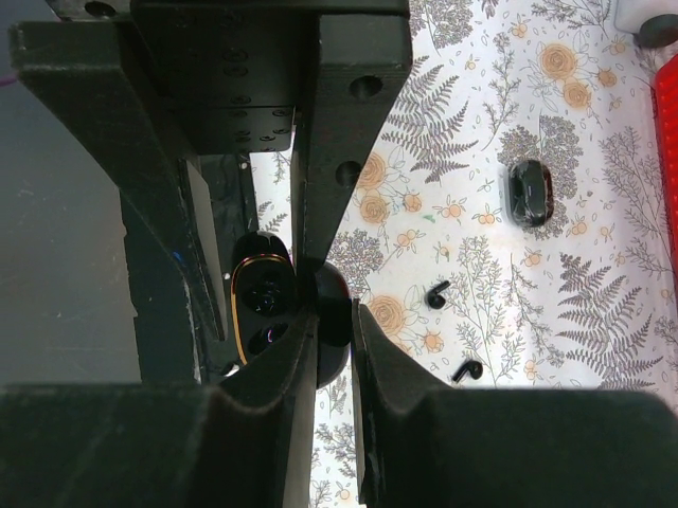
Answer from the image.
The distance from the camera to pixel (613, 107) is 435 millimetres.
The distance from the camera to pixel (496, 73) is 434 millimetres.
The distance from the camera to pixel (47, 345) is 397 millimetres.
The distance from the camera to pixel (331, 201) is 133 millimetres.
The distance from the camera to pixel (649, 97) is 437 millimetres.
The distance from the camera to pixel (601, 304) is 417 millimetres.
